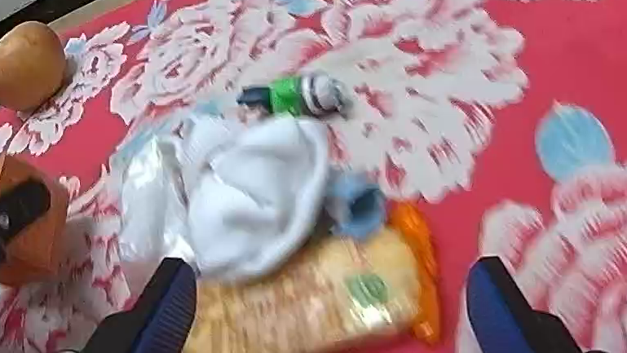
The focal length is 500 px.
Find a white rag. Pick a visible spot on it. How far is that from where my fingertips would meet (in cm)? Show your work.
Where the fingertips would meet: at (333, 275), depth ≈ 12.9 cm
White rag: at (229, 197), depth ≈ 15.6 cm
Forward = object depth - fingertip depth = 15.6 - 12.9 = 2.7 cm
Right of the fingertips ≈ -3.3 cm
Down from the fingertips ≈ -1.7 cm
Total distance = sqrt(forward^2 + right^2 + down^2) = sqrt(2.7^2 + (-3.3)^2 + (-1.7)^2) = 4.6 cm
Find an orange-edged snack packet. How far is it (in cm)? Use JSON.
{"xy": [342, 293], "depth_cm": 15.3}
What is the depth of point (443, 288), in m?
0.166
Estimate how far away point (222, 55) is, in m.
0.298
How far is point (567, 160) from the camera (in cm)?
18.0
